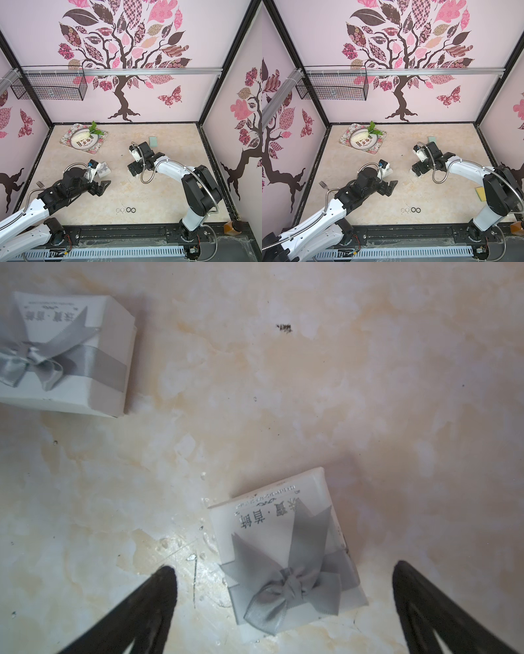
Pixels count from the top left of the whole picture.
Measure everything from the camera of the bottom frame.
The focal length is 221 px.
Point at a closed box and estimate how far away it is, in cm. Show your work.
Pixel: (274, 531)
Endpoints: (225, 575), (343, 536)
Size in pixels = sqrt((343 - 225)^2 + (575 - 536)^2) = 124 px
True size: about 7.2 cm
Distance from the camera = focal length * true size / size in pixels = 221 * 7.2 / 124 = 12.8 cm
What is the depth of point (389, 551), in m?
0.156
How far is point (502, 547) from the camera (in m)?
0.151
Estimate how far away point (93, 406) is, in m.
0.148
